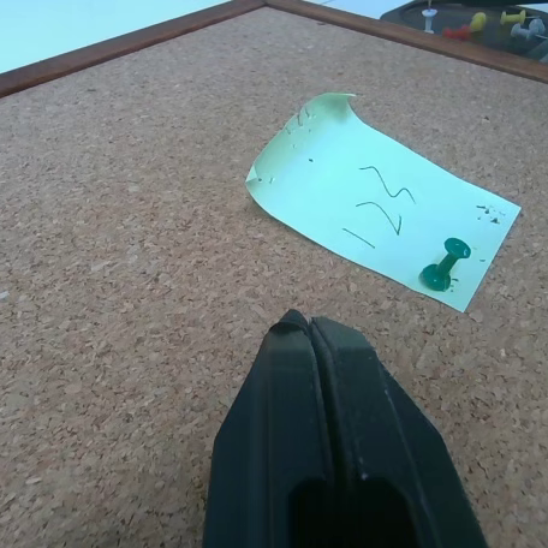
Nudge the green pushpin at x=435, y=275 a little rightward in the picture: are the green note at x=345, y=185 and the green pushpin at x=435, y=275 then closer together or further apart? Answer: further apart
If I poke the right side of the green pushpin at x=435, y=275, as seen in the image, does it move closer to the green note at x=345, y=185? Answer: yes
